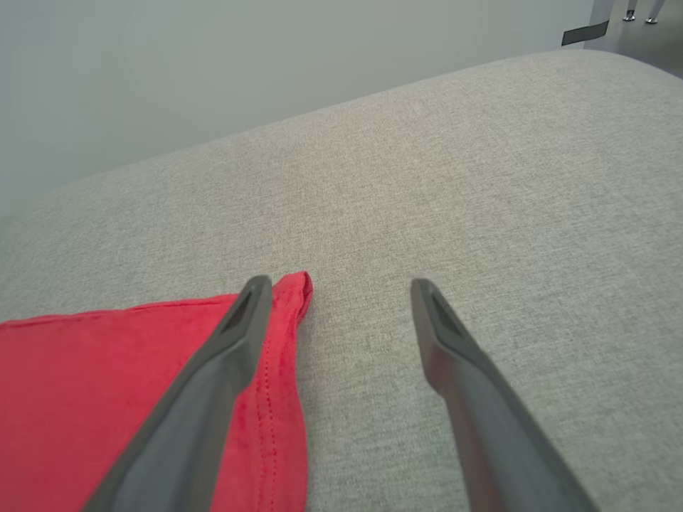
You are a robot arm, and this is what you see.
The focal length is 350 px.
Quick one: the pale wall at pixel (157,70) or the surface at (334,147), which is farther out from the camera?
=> The pale wall at pixel (157,70).
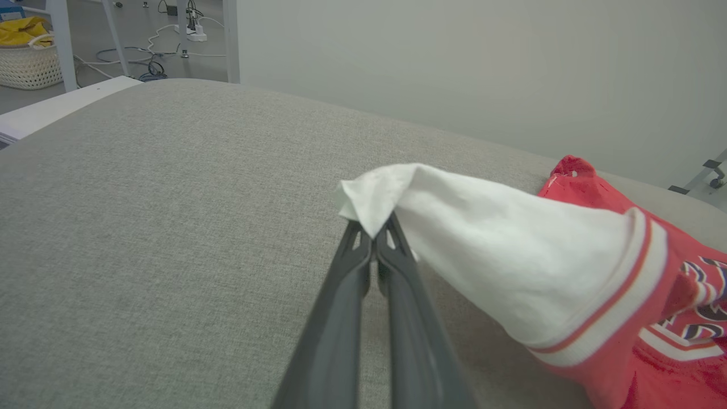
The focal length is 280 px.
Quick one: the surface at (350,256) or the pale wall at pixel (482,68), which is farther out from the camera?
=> The pale wall at pixel (482,68).
